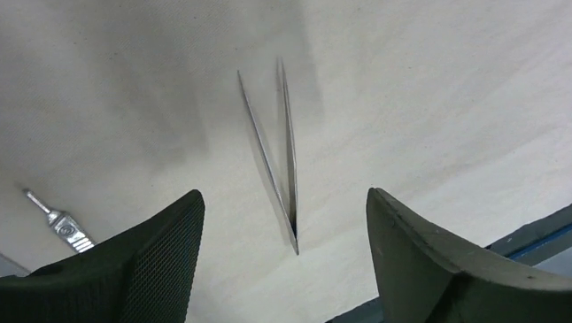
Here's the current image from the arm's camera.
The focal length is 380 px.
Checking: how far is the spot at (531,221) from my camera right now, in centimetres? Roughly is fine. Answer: 36 cm
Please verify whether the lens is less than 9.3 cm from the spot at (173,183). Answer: no
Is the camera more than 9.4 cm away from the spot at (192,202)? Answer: yes
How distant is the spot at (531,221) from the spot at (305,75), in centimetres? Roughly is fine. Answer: 31 cm
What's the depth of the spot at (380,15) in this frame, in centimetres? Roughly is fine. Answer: 15 cm
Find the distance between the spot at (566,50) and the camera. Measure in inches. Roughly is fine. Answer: 8 in
